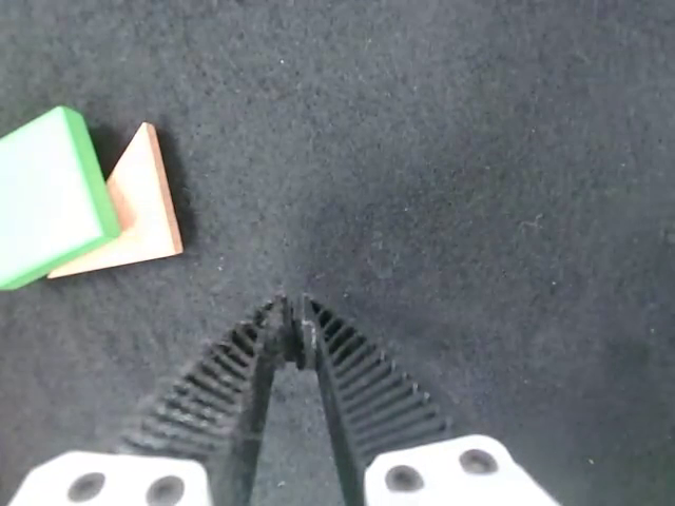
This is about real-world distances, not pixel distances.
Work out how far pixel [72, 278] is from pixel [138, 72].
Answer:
5.9 cm
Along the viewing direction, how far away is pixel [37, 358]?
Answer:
13.5 cm
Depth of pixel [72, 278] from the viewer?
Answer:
13.3 cm
